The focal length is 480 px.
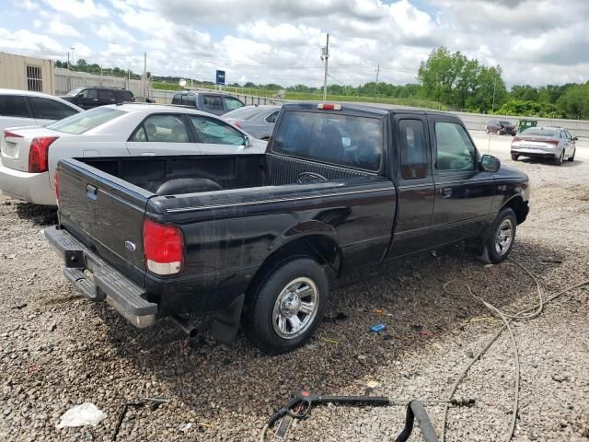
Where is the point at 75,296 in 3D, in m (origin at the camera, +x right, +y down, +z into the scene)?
(-2.00, 0.68, 4.40)

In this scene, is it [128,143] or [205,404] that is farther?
[128,143]

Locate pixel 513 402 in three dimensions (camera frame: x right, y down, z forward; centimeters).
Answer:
(148, 122, 325)

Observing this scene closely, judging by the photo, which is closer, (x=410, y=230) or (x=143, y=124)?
(x=410, y=230)

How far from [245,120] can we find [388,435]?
1114 centimetres

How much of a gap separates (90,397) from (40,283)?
6.66 ft

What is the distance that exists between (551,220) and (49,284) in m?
8.33

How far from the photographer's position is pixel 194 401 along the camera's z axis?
10.2 ft

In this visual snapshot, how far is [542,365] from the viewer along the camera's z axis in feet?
12.4

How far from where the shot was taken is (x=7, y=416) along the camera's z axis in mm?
2838

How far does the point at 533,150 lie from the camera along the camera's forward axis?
18375 mm

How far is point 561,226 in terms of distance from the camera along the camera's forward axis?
331 inches

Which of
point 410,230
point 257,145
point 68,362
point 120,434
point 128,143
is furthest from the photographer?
point 257,145

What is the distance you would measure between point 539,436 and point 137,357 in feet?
8.92

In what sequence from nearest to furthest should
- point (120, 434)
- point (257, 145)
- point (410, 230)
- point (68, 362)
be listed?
1. point (120, 434)
2. point (68, 362)
3. point (410, 230)
4. point (257, 145)

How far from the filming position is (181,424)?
9.41ft

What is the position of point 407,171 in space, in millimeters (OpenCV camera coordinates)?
(1003, -438, 4301)

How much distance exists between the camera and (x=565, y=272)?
5.99m

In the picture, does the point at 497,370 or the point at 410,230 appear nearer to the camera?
the point at 497,370

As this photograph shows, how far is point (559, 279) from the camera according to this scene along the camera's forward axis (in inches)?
225

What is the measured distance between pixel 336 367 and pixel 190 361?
1069 mm

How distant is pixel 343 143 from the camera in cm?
450

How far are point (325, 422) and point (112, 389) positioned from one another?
4.56ft
